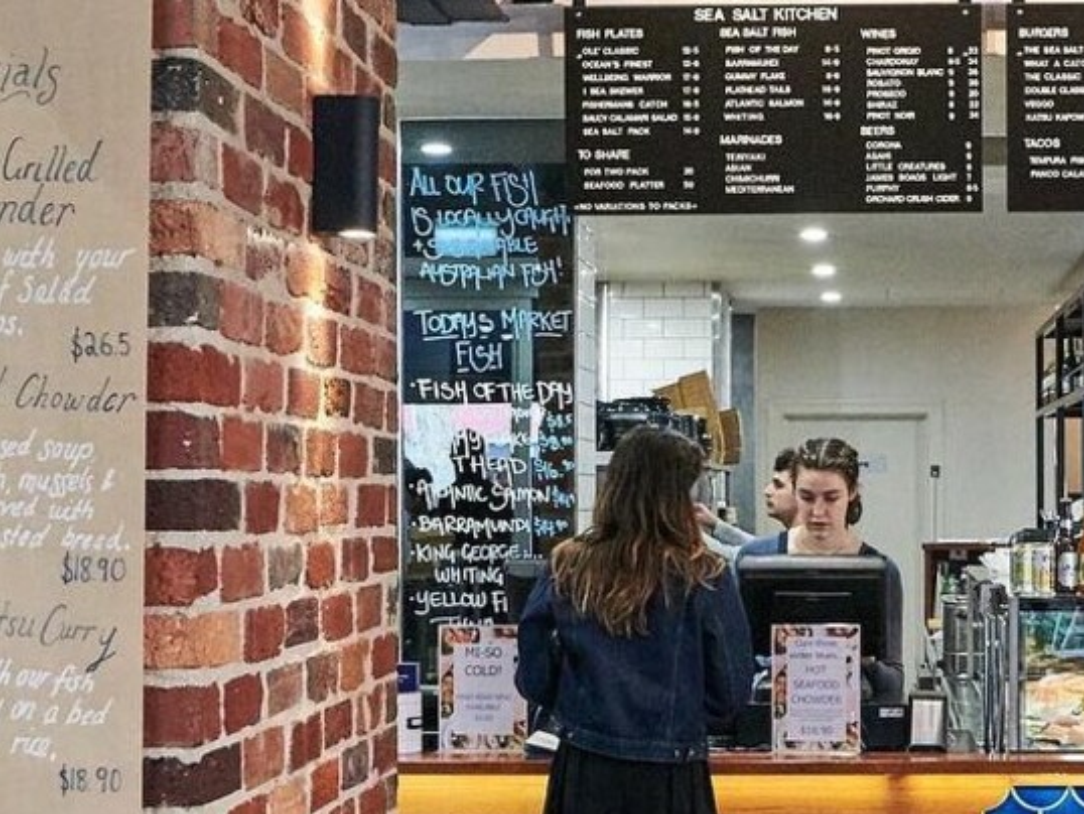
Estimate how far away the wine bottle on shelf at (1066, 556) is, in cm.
434.0
